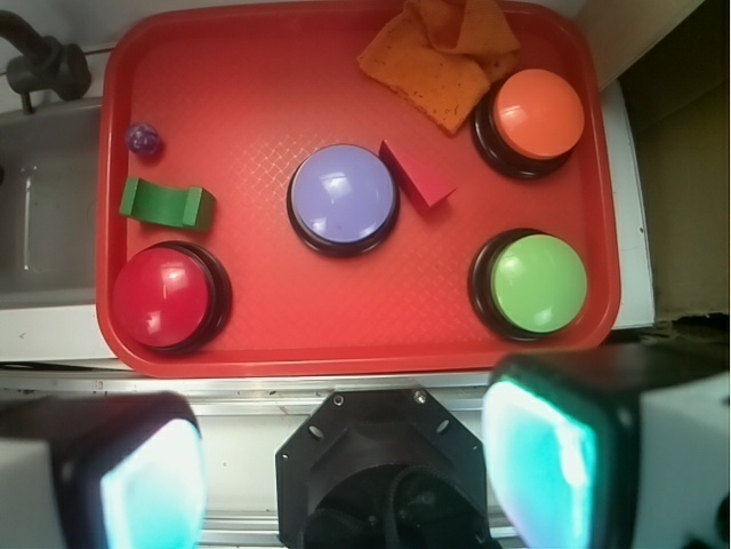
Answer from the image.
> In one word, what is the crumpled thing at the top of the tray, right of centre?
Cloth
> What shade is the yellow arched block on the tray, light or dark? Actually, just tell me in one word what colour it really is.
Green
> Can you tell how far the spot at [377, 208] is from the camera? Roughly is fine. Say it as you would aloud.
Twenty-seven centimetres.
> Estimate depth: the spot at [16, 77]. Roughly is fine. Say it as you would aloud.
Twenty-eight centimetres.
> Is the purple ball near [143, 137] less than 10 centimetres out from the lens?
Nope.
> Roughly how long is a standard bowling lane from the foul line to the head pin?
It is about 18 metres, or 60 feet, long.
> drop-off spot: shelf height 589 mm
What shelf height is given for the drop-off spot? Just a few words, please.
589 mm
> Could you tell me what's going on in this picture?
A red tray seen from above holds four colourful dome buttons, a few small toys and an orange cloth, with gripper fingers visible at the bottom edge.
